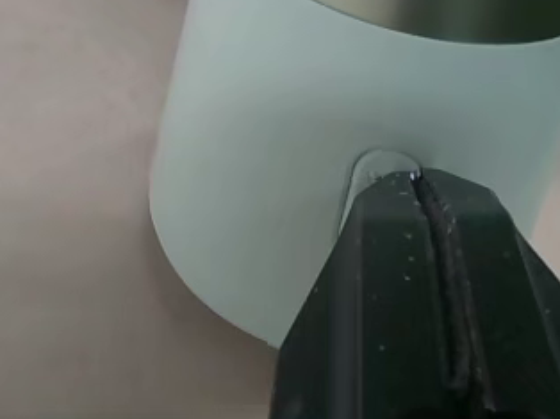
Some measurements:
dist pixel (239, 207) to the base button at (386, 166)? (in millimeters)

Around 28 mm, point to point.

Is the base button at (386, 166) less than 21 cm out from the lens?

Yes

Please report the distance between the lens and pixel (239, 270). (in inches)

Maybe 4.9 in.

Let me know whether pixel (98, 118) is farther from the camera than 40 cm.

No

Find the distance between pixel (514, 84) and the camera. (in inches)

It's about 3.7 in away.

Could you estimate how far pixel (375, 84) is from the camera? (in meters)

It's roughly 0.094 m from the lens.

